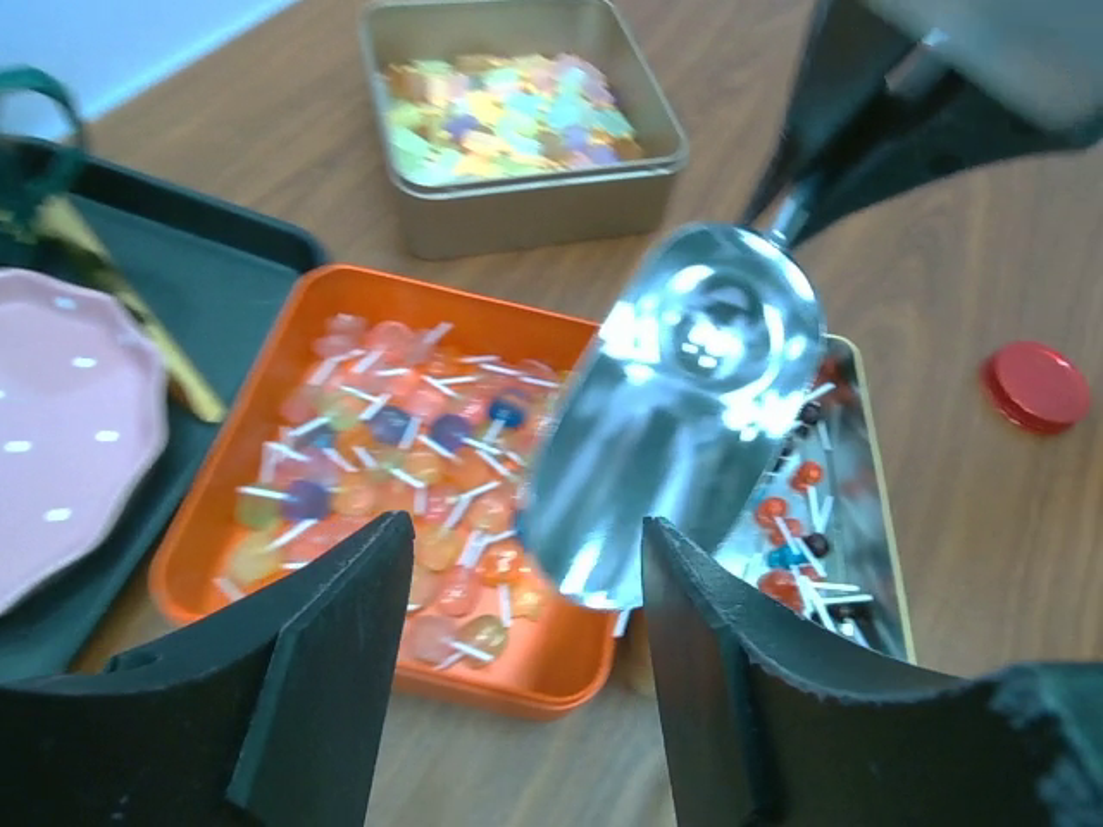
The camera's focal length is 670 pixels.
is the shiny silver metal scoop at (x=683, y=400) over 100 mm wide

nope

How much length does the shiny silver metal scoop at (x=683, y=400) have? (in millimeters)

121 mm

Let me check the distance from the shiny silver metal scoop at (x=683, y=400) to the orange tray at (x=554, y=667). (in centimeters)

17.4 cm

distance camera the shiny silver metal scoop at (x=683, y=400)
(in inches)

7.6 in

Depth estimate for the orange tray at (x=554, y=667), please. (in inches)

12.3 in

